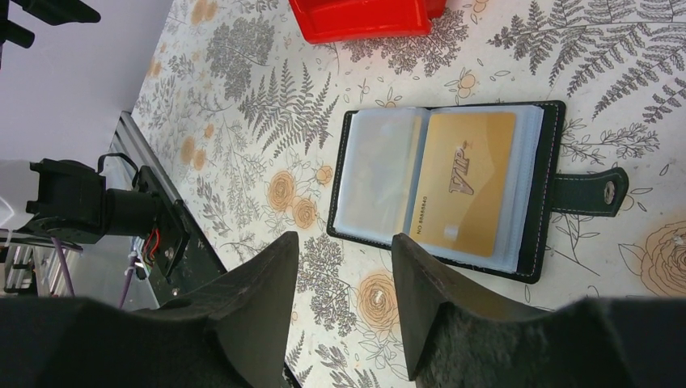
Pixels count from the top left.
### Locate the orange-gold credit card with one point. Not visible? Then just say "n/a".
<465, 182>

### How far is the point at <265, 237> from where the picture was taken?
34.4cm

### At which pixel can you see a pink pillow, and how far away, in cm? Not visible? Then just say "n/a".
n/a

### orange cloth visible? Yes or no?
no

